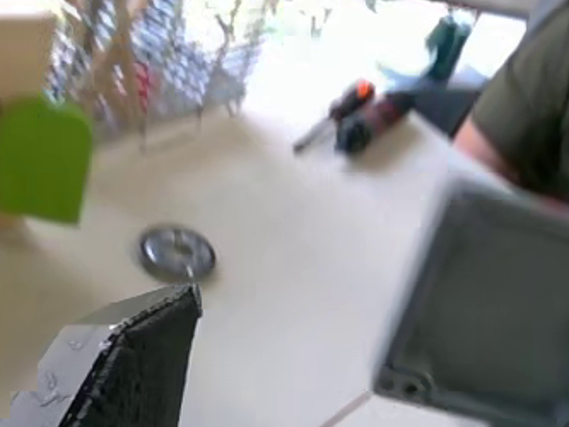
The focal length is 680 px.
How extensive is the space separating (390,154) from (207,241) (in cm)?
32.6

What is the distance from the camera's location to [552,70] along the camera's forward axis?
865 mm

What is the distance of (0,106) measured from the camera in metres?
0.367

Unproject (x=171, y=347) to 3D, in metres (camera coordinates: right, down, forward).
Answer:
(-0.015, 0.018, 0.093)

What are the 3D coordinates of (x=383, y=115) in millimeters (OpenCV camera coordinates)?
(99, -97, 667)

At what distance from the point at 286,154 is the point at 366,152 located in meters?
0.122

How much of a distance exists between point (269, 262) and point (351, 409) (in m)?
0.130

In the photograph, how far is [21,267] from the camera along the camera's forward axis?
398mm

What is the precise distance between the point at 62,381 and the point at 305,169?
0.535m

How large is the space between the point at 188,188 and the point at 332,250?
11.7 centimetres

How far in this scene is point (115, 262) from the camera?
1.414 feet

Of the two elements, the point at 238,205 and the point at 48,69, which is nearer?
the point at 48,69

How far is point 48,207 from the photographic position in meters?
0.401

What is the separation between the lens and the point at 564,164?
2.867ft

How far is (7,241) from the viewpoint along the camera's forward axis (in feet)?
1.346

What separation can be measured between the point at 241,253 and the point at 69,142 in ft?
0.462

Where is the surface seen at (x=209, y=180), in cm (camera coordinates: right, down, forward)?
(-5.7, -2.5, 53.4)

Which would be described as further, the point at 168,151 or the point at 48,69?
the point at 168,151

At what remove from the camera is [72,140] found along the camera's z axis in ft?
1.277

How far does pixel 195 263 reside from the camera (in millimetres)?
448
